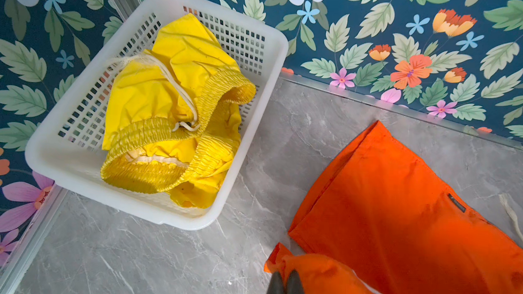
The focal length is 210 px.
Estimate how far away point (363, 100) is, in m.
0.50
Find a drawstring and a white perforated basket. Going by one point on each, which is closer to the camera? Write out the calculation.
Drawstring: at (144, 58), depth ~ 32.5 cm
White perforated basket: at (65, 155), depth ~ 28.7 cm
Comparison: 28.7 < 32.5
Closer to the camera: white perforated basket
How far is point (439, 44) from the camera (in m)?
0.37
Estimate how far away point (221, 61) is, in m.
0.38
